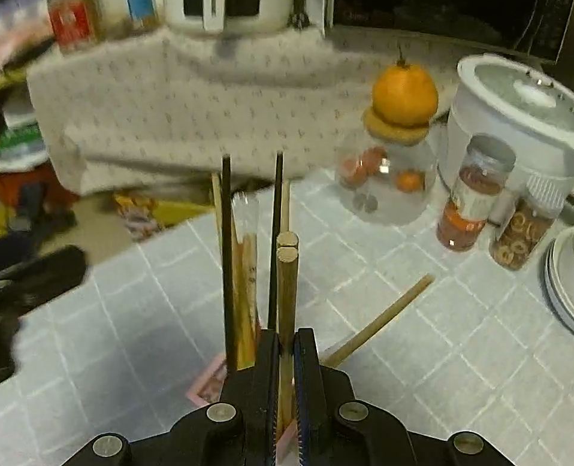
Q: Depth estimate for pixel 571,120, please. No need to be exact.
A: about 36 centimetres
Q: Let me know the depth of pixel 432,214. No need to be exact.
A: about 48 centimetres
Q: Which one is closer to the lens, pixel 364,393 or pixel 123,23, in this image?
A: pixel 364,393
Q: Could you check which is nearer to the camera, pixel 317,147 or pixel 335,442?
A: pixel 335,442
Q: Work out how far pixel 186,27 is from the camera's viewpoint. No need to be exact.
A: about 54 centimetres
